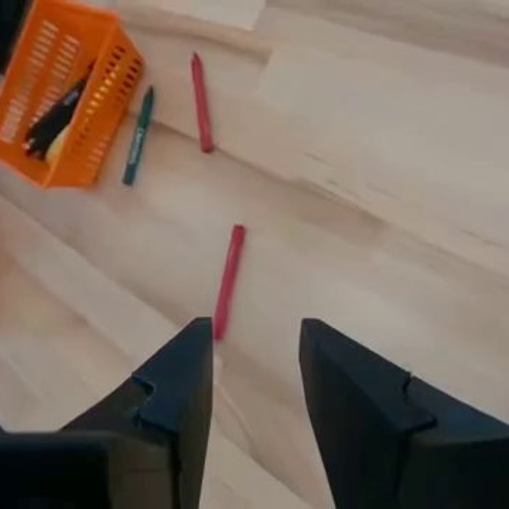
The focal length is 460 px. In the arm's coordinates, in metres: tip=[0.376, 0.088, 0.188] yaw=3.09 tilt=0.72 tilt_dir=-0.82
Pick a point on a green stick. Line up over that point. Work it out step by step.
Green stick: pixel (139, 139)
Going straight down, the gripper lands at: (413, 323)
Error right in the picture ~ -0.214 m
Error up in the picture ~ 0.156 m
Picture right, in the arm's axes = (cos(yaw), sin(yaw)) = (cos(3.09), sin(3.09)) = (-0.999, 0.052)
Picture up, in the arm's axes = (-sin(yaw), cos(yaw)) = (-0.052, -0.999)
Move = error right * picture right + error up * picture up = -0.214 * (-0.999, 0.052) + 0.156 * (-0.052, -0.999) = (0.206, -0.167) m
Goal = tip + move = (0.376, 0.088) + (0.206, -0.167) = (0.582, -0.079) m
Length of the move = sqrt(0.206**2 + (-0.167)**2) = 0.265 m
Lined up to begin with (within 0.02 m)? 0.265 >= 0.02, so no
